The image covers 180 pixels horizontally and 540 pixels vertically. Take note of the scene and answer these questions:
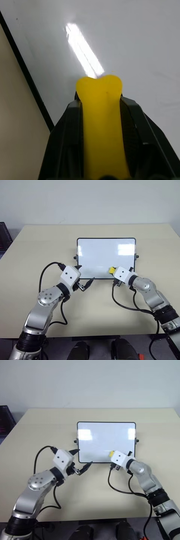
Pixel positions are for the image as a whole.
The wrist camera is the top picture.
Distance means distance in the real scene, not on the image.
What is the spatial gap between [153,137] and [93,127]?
33 mm

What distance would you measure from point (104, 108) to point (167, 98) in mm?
62

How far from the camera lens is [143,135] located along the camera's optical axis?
64 millimetres

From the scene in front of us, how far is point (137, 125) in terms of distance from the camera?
2.65 inches

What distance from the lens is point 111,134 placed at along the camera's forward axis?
83 mm

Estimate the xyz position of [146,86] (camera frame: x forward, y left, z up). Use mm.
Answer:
(121, -46, 3)

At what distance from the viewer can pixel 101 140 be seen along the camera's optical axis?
0.08 m

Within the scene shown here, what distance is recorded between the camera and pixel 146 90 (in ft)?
0.39

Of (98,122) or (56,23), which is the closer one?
(98,122)

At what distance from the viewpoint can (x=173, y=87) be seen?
12.3 centimetres

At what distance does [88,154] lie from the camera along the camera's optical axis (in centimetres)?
7.7

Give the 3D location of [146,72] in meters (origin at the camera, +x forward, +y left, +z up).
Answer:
(0.123, -0.047, 0.014)

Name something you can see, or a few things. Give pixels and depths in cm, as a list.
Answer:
- eraser (102, 123): 8.6 cm

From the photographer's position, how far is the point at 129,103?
83 mm

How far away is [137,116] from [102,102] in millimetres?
26

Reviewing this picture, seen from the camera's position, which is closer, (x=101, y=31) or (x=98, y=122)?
(x=98, y=122)

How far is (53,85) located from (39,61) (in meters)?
0.02
